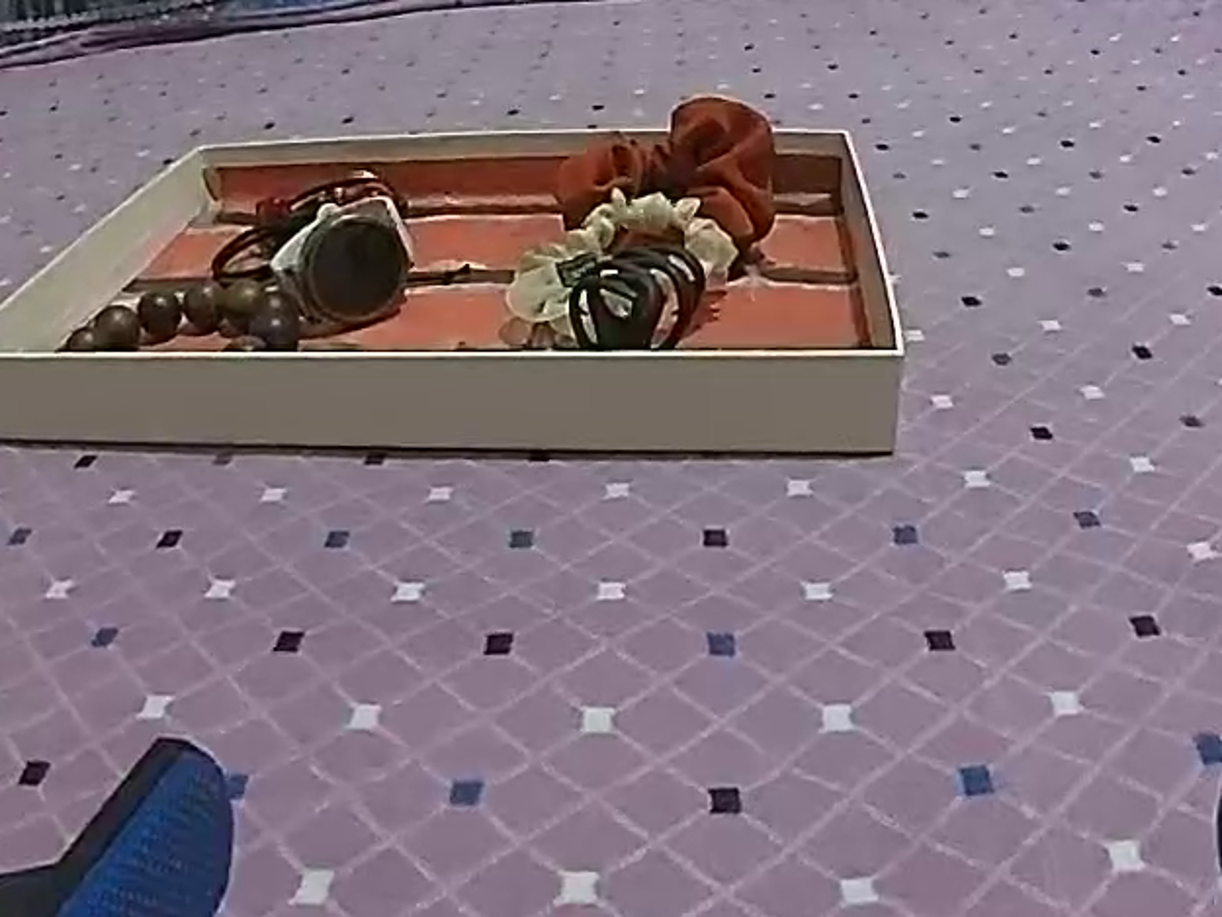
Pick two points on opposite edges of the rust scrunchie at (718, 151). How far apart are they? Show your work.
Physical size ≈ 8.0 cm
Edges: (579, 152), (773, 180)
Apparent size = √((773 − 579)² + (180 − 152)²) = 196 px
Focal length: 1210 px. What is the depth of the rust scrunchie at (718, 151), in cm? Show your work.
Depth = focal length × physical size / apparent size = 1210 × 8.0 / 196 = 49.4 cm
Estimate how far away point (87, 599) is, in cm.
30.0
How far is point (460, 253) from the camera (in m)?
0.518
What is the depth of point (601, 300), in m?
0.415
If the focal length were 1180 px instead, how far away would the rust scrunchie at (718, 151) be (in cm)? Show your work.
Depth = focal length × physical size / apparent size = 1180 × 8.0 / 196 = 48.2 cm
